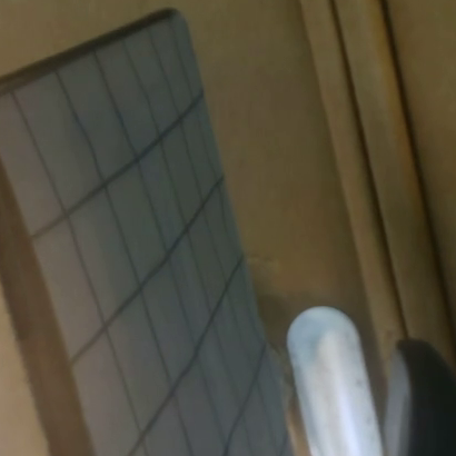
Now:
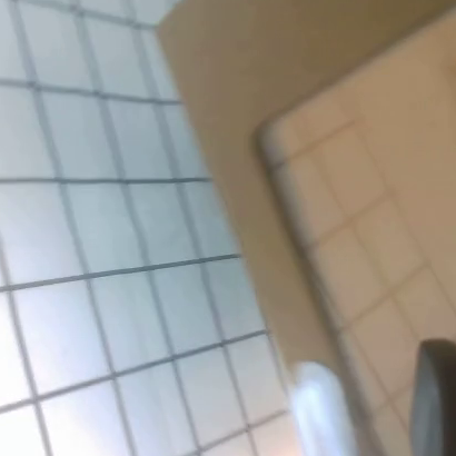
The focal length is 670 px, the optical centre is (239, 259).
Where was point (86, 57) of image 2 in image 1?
out of view
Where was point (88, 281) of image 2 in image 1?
out of view
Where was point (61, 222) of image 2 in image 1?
out of view
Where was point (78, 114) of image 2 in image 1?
out of view
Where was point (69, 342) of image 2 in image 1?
out of view
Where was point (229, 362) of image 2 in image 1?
out of view
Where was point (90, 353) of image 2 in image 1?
out of view
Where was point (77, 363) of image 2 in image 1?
out of view
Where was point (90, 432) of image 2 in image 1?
out of view
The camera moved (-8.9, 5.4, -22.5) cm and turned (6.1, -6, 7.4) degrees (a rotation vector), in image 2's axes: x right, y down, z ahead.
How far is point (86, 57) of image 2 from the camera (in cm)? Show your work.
In image 1: out of view, so can't triangulate
Depth by eye ≈ 38.0 cm
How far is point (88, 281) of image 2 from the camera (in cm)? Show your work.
In image 1: out of view, so can't triangulate
Depth by eye ≈ 32.9 cm
